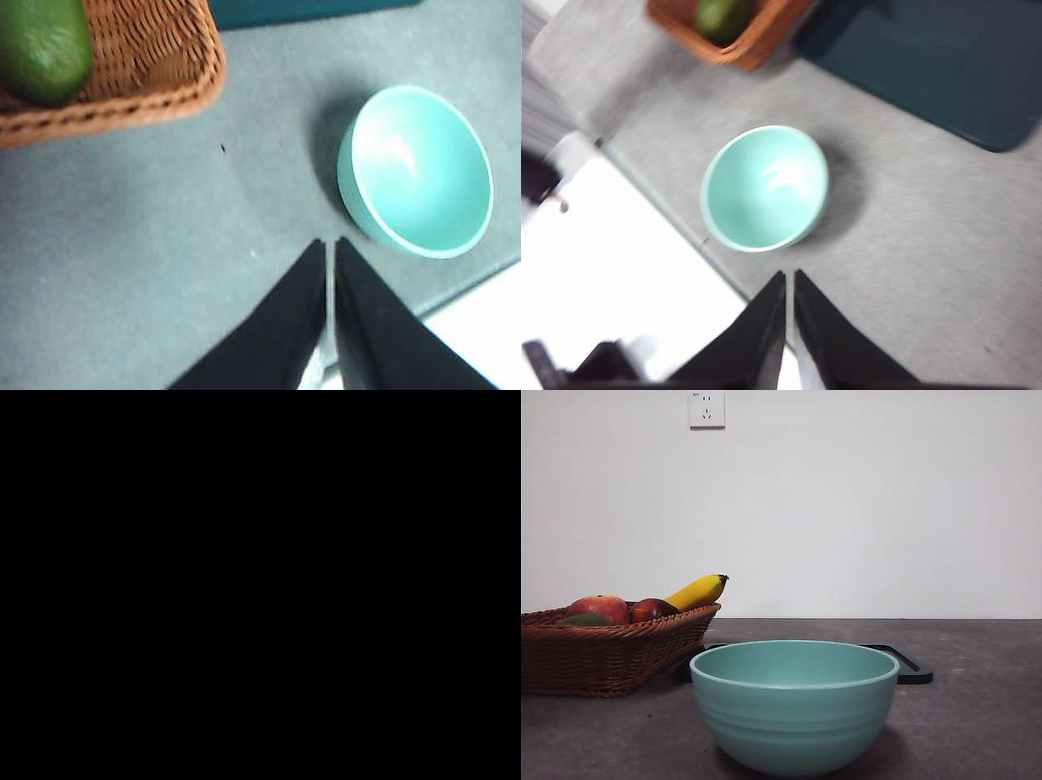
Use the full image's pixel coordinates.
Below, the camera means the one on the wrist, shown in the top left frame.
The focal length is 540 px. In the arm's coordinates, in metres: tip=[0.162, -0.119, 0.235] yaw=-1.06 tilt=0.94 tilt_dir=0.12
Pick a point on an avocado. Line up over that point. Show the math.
Avocado: at (32, 27)
Going straight down, the gripper lands at: (150, 345)
Error right in the picture ≈ -0.089 m
Error up in the picture ≈ 0.134 m
Picture right, in the arm's axes = (cos(yaw), sin(yaw)) = (cos(-1.06), sin(-1.06)) = (0.489, -0.872)
Picture up, in the arm's axes = (-sin(yaw), cos(yaw)) = (0.872, 0.489)
Move = error right × picture right + error up × picture up = -0.089 × (0.489, -0.872) + 0.134 × (0.872, 0.489) = (0.073, 0.143) m
Goal = tip + move = (0.162, -0.119) + (0.073, 0.143) = (0.235, 0.024) m
Distance to move = √(0.073² + 0.143²) = 0.161 m
Lined up before the move (within 0.02 m)? 0.161 ≥ 0.02, so no
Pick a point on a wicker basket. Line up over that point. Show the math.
Wicker basket: at (169, 17)
Going straight down, the gripper lands at: (150, 345)
Error right in the picture ≈ -0.025 m (as if seen from straight overhead; perspective puts the point's pixel right of the landing spot)
Error up in the picture ≈ 0.178 m
Picture right, in the arm's axes = (cos(yaw), sin(yaw)) = (cos(-1.06), sin(-1.06)) = (0.489, -0.872)
Picture up, in the arm's axes = (-sin(yaw), cos(yaw)) = (0.872, 0.489)
Move = error right × picture right + error up × picture up = -0.025 × (0.489, -0.872) + 0.178 × (0.872, 0.489) = (0.143, 0.109) m
Goal = tip + move = (0.162, -0.119) + (0.143, 0.109) = (0.305, -0.010) m
Distance to move = √(0.143² + 0.109²) = 0.180 m
Lined up before the move (within 0.02 m)? 0.180 ≥ 0.02, so no
